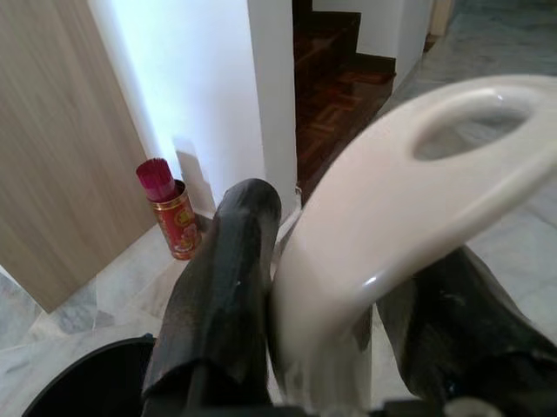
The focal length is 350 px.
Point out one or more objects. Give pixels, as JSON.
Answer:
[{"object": "curved cream dustpan handle", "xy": [392, 226]}]

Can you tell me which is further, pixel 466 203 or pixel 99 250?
pixel 99 250

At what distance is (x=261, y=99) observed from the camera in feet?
2.412

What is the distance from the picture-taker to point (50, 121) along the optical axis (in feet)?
2.687

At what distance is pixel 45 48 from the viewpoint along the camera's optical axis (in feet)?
2.535

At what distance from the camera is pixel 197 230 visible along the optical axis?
1.055 metres

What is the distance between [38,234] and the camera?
869 mm

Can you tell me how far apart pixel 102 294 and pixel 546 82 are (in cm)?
111.3

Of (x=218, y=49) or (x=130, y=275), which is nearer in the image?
(x=218, y=49)

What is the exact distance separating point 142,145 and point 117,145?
0.271 feet

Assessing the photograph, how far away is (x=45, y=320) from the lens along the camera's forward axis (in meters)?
0.950

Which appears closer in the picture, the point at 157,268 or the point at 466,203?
the point at 466,203

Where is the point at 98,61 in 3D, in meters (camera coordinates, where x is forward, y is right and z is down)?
(0.870, -0.449, -0.367)

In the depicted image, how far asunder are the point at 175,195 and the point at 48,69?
40.4 centimetres

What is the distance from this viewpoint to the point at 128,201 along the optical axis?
1071 millimetres

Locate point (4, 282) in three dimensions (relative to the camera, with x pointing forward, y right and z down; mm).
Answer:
(1063, -832, 229)

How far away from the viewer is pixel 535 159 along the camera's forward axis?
0.064m

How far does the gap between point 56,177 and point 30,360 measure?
0.458 meters
